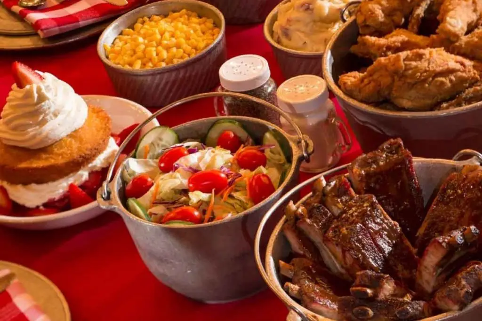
depth of the fried chicken piece at pixel <389, 44> - 72.7 centimetres.
extra camera distance the white shaker lid at pixel <244, 73> compared to the metal bucket at pixel <208, 242> - 16.4 centimetres.
the salt shaker at pixel <314, 120> depth - 78.6 centimetres.
nearer the camera, the spot at pixel <326, 228> or the spot at pixel <15, 211> - The spot at pixel <326, 228>.
